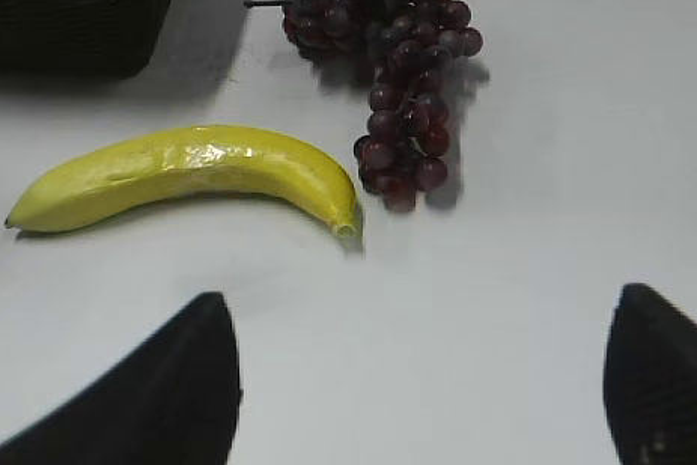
On a round trip from its current spot to the yellow banana and back, does the gripper's outbound leg head left in the camera view? -> Yes
Suppose a tracker confused the two and placed the yellow banana at the grape @ (429, 170)'s location. In the image, is its error toward the right or left? -> Right
